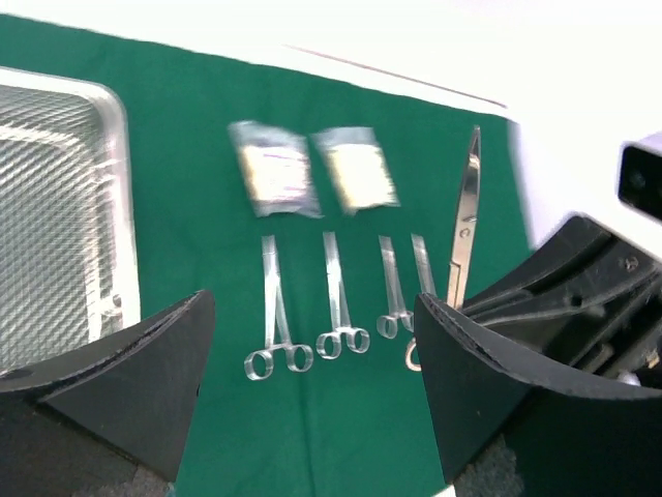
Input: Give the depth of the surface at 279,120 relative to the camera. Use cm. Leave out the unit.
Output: 51.5
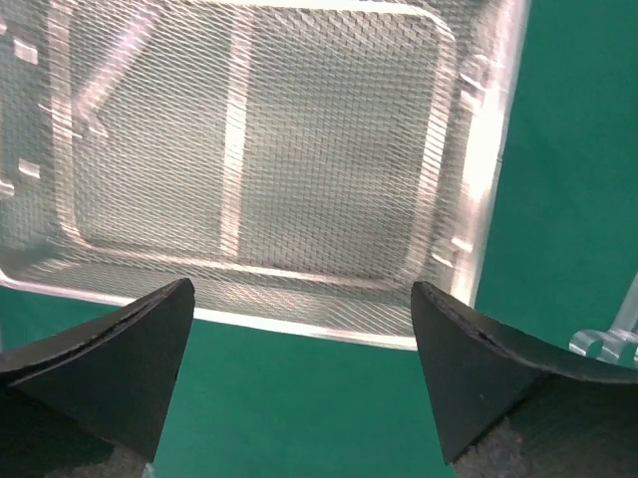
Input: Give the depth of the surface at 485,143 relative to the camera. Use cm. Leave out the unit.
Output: 23.2
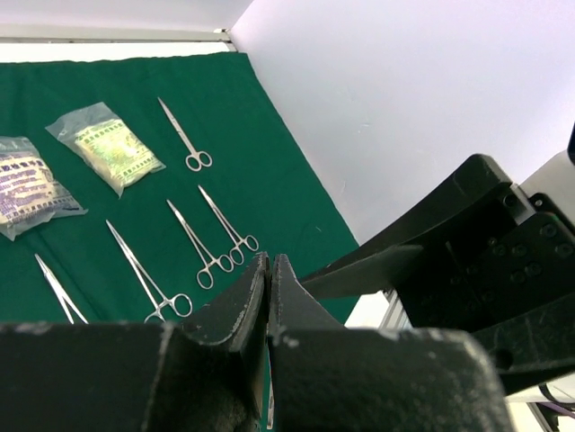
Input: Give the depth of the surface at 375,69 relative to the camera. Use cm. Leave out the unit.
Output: 70.9
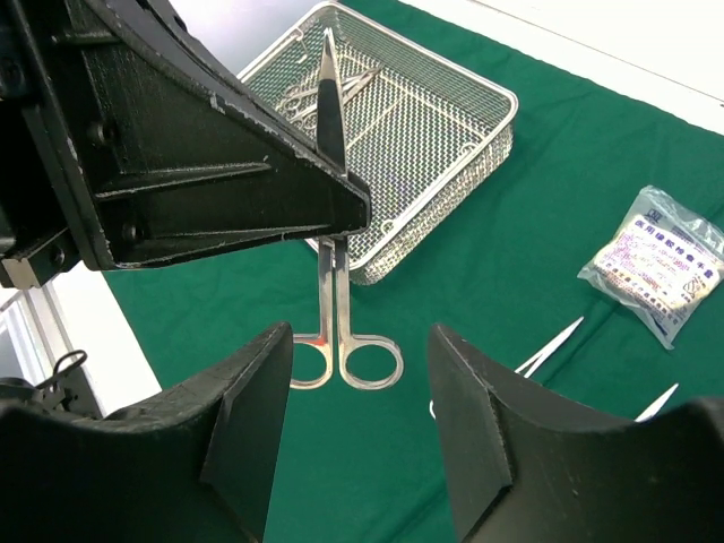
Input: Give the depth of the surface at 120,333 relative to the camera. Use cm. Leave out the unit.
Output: 57.2
